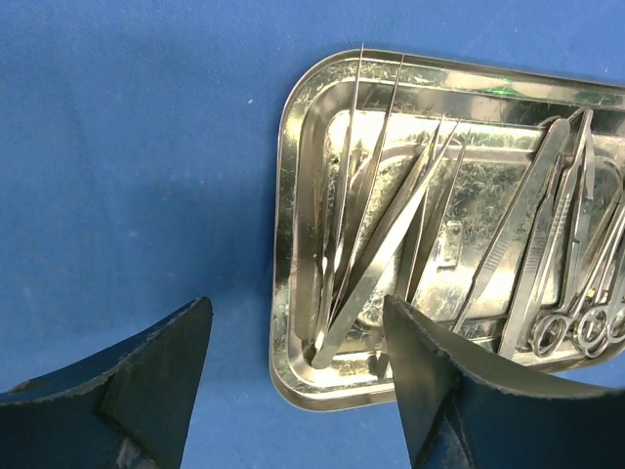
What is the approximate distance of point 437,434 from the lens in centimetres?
8.6

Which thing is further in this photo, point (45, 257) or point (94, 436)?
point (45, 257)

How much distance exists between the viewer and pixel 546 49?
172mm

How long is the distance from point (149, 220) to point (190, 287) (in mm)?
33

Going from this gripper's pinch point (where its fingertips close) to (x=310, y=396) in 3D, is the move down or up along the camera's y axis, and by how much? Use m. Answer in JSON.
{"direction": "down", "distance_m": 0.055}

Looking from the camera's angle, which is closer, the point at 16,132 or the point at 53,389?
the point at 53,389

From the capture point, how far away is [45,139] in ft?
0.431

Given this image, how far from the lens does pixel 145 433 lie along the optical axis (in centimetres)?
8.7

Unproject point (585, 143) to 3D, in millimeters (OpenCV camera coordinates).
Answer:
(137, -49, 193)

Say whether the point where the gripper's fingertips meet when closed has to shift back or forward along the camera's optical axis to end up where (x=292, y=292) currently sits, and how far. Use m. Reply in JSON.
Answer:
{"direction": "forward", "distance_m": 0.022}

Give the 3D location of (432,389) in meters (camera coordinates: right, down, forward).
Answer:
(0.027, 0.036, 0.089)

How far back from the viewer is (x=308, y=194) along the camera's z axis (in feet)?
0.517

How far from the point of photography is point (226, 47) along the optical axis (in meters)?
0.137

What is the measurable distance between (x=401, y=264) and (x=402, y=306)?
0.195 feet

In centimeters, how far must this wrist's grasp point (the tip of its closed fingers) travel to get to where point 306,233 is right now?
3.0

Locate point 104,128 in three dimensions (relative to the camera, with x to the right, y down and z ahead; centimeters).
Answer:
(-7.7, -3.9, 13.5)

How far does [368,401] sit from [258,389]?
6.1 cm

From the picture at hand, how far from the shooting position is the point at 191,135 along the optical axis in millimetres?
143

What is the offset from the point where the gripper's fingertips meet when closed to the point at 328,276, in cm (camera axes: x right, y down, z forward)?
(1.3, -0.7, 2.4)

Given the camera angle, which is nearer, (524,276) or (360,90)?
(360,90)

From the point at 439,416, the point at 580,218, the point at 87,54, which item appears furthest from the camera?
the point at 580,218

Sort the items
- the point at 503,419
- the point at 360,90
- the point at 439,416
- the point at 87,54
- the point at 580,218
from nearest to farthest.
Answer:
the point at 503,419
the point at 439,416
the point at 87,54
the point at 360,90
the point at 580,218

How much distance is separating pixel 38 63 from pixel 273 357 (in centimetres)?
14.4

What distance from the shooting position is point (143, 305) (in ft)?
0.513

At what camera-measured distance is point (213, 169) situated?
148 mm

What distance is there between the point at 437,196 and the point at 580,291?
124 millimetres

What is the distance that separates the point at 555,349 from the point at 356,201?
0.170 metres
